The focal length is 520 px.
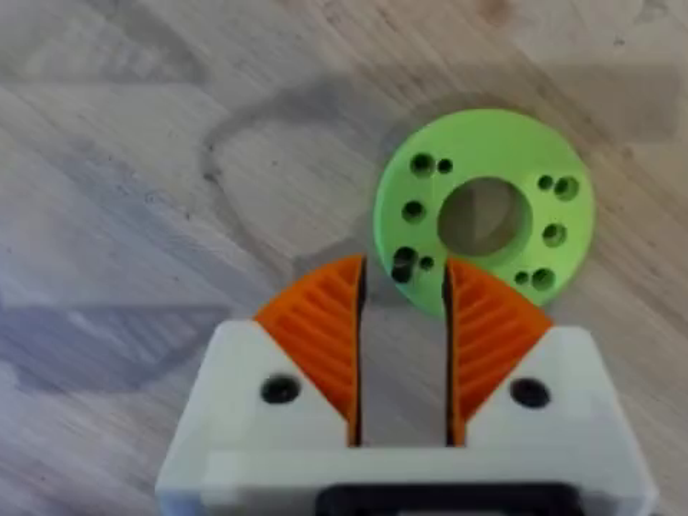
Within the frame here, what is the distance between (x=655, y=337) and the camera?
0.759 feet

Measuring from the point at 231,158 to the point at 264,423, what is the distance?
5.01 inches

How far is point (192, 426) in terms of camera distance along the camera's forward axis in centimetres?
13.3

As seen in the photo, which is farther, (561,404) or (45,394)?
(45,394)

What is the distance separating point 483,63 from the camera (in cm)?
20.5

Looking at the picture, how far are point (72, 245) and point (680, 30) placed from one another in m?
0.269

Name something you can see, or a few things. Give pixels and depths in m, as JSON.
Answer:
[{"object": "lime disc", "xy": [490, 144], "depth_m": 0.196}]

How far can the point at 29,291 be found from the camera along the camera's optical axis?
9.74 inches

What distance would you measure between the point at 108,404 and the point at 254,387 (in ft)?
0.495

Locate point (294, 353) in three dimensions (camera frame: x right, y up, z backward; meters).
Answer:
(-0.014, -0.028, -0.155)

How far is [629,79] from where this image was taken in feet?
0.662

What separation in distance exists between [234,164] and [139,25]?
0.064m

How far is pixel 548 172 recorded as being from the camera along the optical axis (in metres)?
0.195

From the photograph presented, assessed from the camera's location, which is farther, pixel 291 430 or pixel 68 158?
pixel 68 158

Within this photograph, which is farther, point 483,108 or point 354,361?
point 483,108

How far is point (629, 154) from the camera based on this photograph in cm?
21.0

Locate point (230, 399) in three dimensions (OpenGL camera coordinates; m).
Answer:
(-0.029, -0.037, -0.140)

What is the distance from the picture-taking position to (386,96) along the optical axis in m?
0.212
